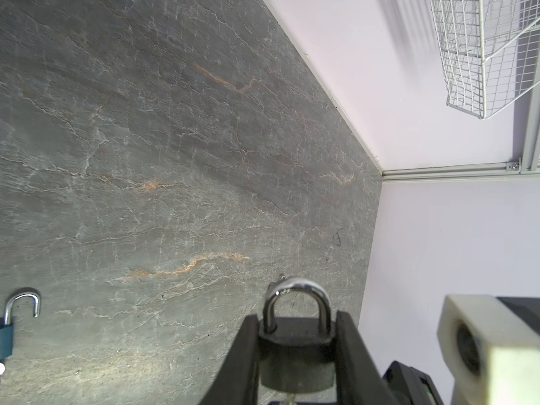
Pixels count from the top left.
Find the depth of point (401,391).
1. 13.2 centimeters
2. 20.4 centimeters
1.
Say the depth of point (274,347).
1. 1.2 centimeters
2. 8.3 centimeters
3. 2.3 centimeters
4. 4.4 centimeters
2.
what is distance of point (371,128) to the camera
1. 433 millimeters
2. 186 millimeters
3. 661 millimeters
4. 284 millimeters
3.
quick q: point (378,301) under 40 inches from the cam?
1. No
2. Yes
2.
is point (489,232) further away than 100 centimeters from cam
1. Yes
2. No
2.
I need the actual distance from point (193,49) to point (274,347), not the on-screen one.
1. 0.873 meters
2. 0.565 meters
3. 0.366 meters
3.
